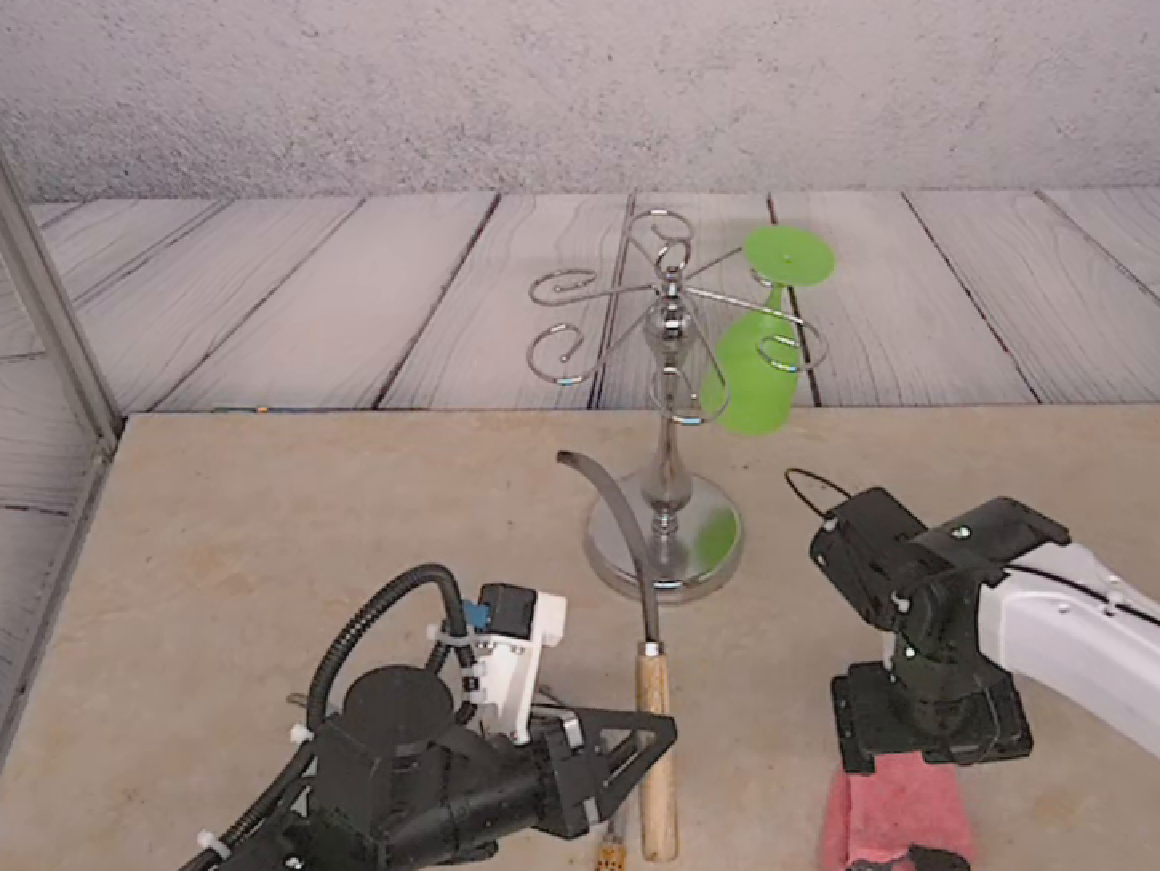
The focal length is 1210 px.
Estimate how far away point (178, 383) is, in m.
1.251
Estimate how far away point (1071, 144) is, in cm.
104.8
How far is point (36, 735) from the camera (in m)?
1.013
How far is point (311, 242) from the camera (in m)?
1.118
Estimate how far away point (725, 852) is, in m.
0.934
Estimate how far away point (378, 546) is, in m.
1.136
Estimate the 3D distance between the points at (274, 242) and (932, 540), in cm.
71.9
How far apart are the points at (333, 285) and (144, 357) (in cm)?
21.9
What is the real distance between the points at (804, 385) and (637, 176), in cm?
29.7
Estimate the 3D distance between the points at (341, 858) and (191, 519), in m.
0.615
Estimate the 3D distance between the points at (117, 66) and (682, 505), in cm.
59.7
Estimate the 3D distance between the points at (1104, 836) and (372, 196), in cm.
81.9
